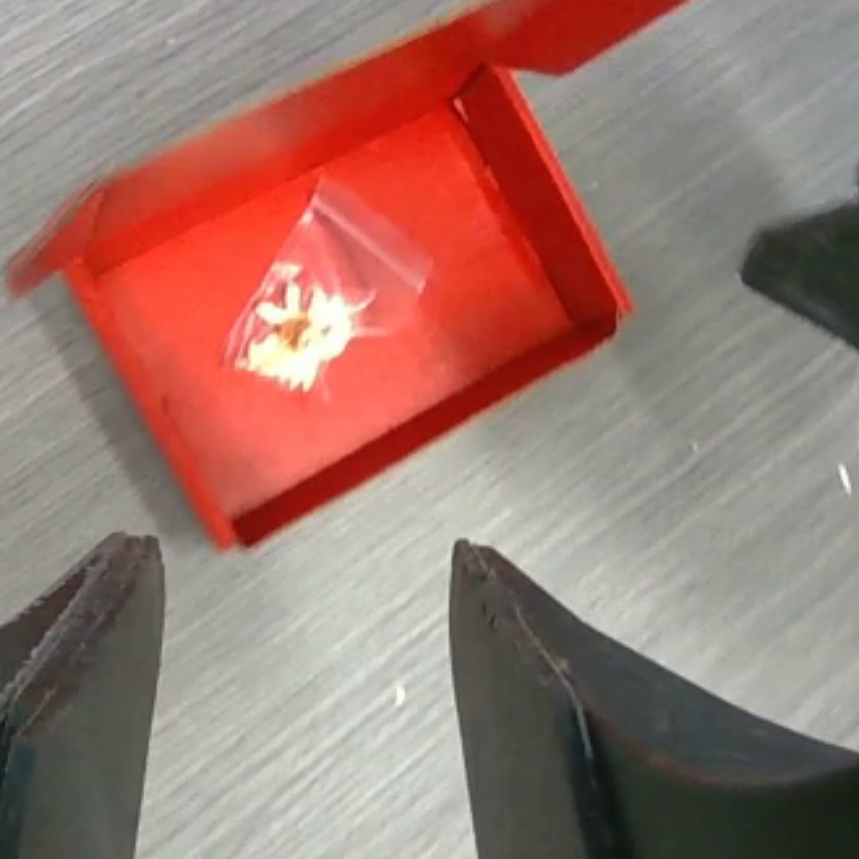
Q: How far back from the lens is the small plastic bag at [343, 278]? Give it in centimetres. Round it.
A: 28
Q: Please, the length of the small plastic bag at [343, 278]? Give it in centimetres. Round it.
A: 6
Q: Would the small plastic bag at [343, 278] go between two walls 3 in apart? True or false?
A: true
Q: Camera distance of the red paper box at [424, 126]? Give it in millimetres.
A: 292
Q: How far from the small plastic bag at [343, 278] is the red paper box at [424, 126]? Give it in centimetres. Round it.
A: 5
